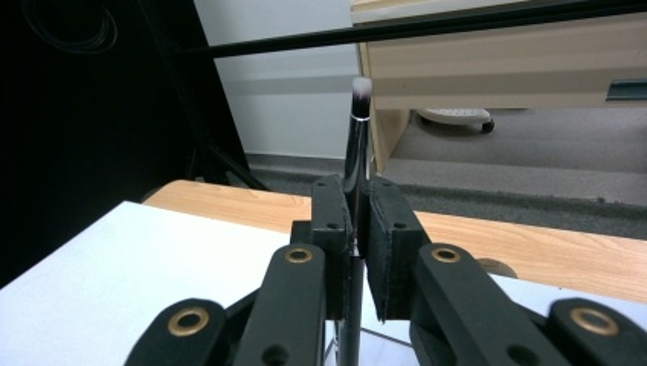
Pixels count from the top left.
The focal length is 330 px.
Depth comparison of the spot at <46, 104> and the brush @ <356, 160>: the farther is the spot at <46, 104>.
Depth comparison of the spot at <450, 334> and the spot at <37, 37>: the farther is the spot at <37, 37>.
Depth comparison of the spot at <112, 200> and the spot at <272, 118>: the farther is the spot at <272, 118>.
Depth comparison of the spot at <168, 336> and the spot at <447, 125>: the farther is the spot at <447, 125>.
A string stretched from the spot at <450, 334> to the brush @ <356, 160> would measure 0.050 meters.
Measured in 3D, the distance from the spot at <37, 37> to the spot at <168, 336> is 1.438 meters.
